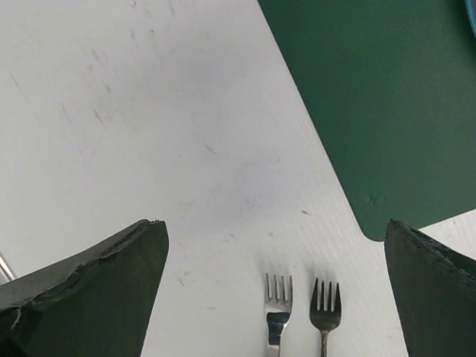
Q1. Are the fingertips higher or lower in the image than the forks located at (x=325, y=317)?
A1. higher

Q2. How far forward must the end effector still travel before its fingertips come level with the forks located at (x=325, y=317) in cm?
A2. 4.9

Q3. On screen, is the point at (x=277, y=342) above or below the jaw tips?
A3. below

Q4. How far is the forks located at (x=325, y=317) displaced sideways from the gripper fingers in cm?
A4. right 4.3

